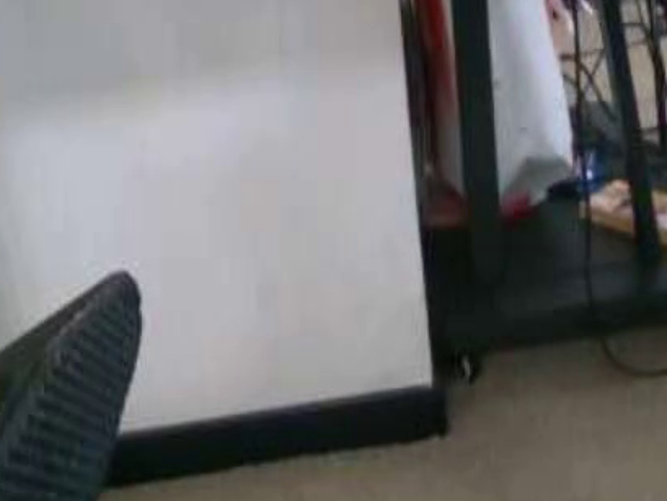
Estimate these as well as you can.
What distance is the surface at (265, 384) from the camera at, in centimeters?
90.7 cm.
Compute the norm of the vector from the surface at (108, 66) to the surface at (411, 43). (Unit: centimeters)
44.3 cm.
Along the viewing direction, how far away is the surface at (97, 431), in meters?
0.109 m.
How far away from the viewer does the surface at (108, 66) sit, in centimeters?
80.9 cm.
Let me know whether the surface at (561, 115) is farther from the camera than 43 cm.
Yes.
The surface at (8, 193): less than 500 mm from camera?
No.
